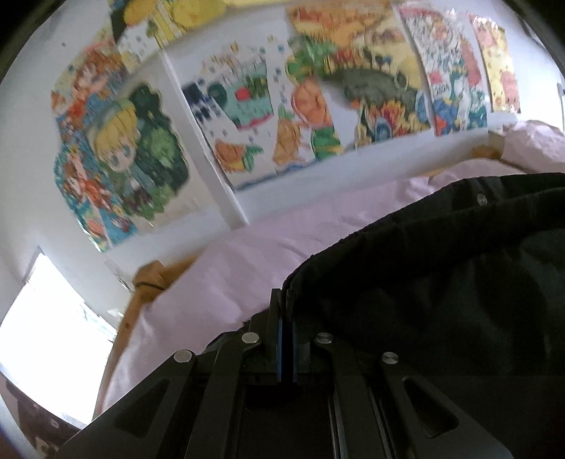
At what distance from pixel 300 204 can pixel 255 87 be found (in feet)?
0.93

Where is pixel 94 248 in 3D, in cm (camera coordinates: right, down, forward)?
(-64.7, 2.9, 54.4)

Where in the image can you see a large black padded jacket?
[441, 275]

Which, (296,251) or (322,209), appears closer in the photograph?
(296,251)

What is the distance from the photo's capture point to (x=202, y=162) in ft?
1.42

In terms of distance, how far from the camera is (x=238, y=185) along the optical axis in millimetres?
469

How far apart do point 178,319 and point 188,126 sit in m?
0.38

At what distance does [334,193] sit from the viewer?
19.41 inches

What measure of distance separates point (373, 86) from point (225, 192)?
0.41 meters

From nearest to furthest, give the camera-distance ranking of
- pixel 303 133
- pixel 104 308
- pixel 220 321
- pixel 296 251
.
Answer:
1. pixel 220 321
2. pixel 296 251
3. pixel 303 133
4. pixel 104 308

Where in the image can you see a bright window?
(53, 317)

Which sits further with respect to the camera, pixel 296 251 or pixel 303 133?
pixel 303 133

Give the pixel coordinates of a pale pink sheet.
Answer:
(247, 254)

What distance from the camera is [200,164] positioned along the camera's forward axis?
436 mm

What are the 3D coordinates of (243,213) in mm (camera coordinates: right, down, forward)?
(-90, -62, 512)

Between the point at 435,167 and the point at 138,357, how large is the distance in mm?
801

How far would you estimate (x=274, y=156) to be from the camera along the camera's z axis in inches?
17.15

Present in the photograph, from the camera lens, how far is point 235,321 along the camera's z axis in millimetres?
299

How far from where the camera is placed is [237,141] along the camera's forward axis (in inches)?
16.29

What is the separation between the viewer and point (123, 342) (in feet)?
1.25
